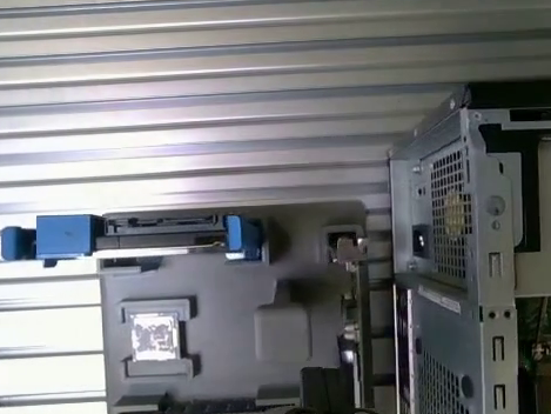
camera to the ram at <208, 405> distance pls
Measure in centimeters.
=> 35.6
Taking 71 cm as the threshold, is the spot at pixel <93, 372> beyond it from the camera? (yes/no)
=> No.
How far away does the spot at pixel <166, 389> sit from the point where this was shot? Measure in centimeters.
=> 36.5
